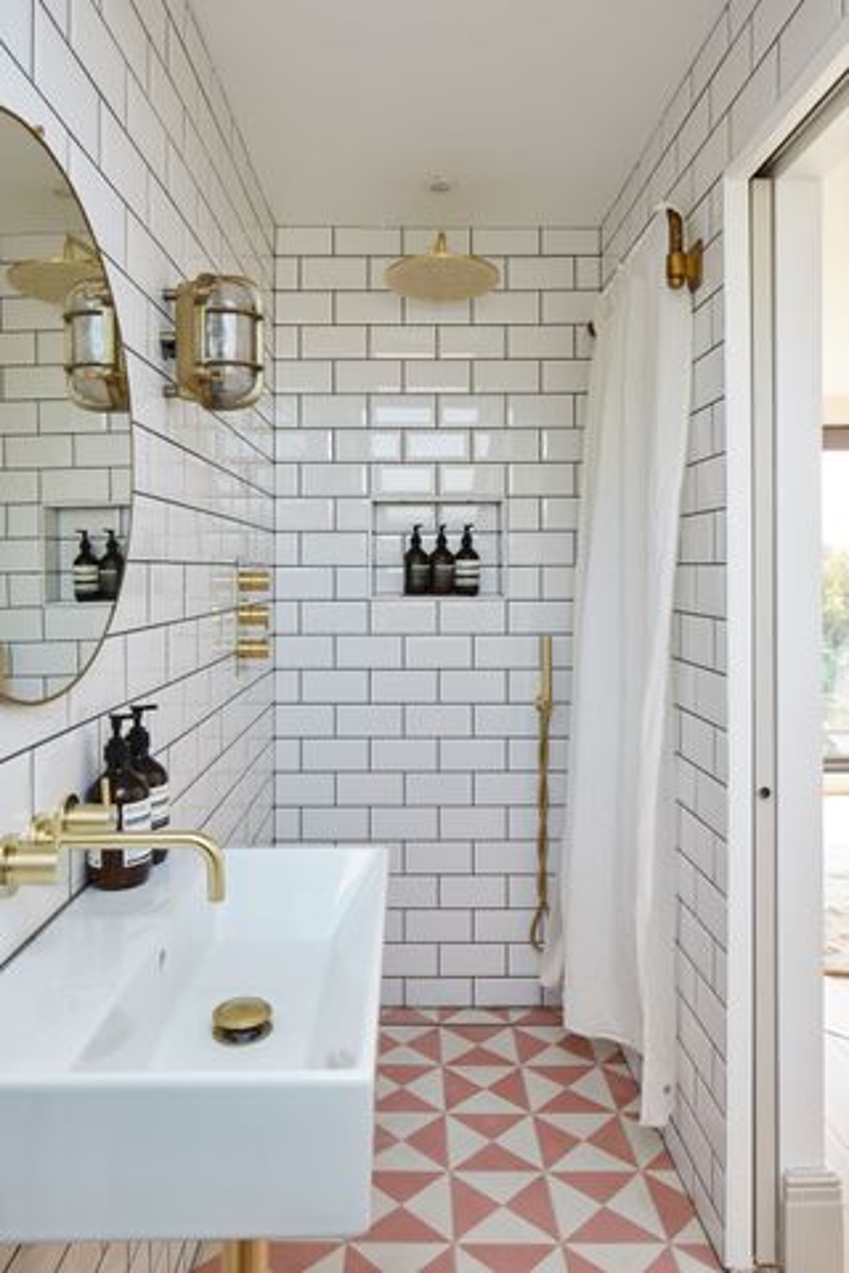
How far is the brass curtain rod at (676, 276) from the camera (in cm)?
195.4
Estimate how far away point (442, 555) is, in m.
2.904
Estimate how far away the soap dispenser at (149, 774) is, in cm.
137.6
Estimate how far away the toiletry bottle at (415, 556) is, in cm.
290.8
